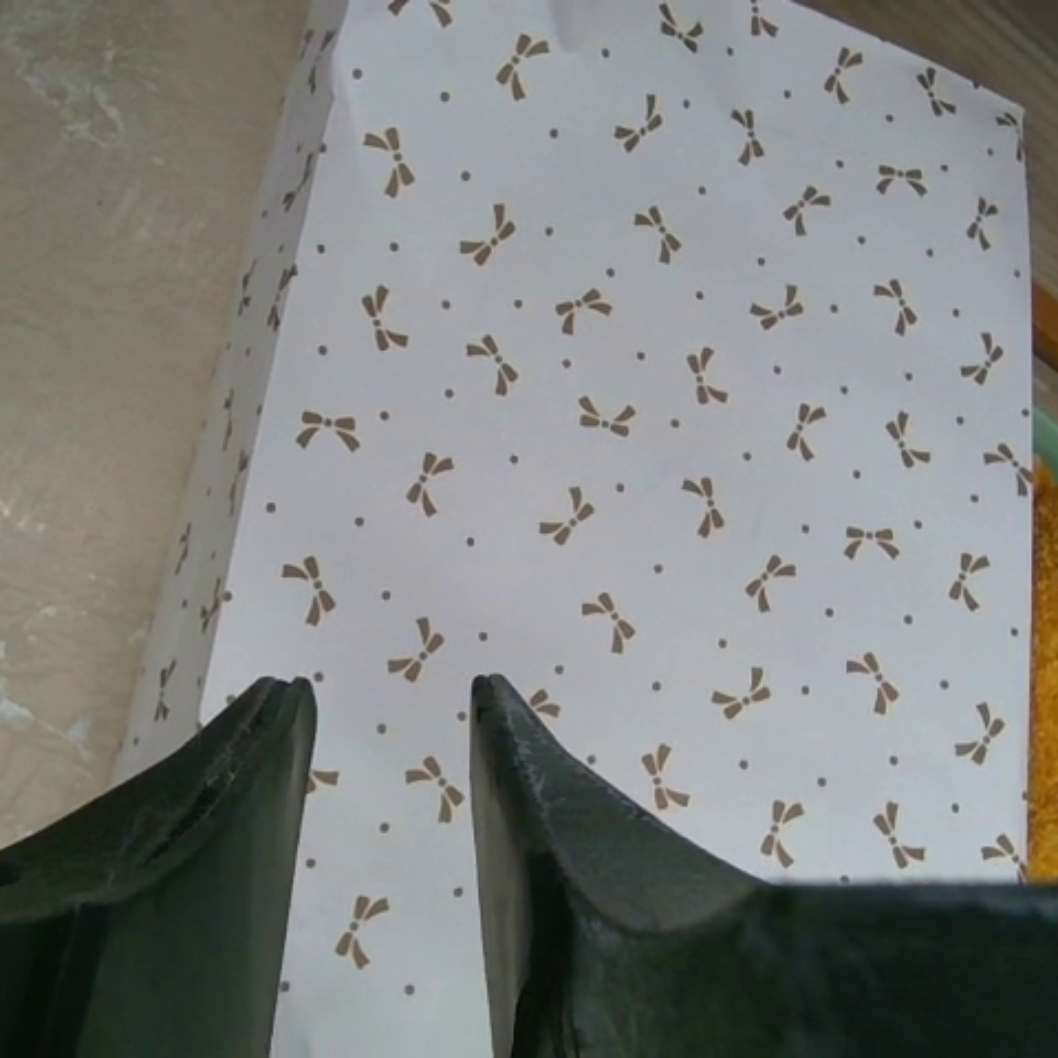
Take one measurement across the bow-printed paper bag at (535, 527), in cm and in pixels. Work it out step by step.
True span ≈ 26.1 cm
Opposite edges: (181, 527), (1028, 527)
Span in pixels = 1028 − 181 = 847 px
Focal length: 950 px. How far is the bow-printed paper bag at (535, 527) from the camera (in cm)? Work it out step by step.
Distance = focal length × true span ÷ span in pixels = 950 × 26.1 ÷ 847 = 29.3 cm
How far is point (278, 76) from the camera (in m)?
0.327
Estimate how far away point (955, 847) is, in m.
0.267
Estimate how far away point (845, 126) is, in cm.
30.3
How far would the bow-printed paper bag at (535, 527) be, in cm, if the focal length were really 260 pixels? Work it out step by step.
Distance = focal length × true span ÷ span in pixels = 260 × 26.1 ÷ 847 = 8.0 cm
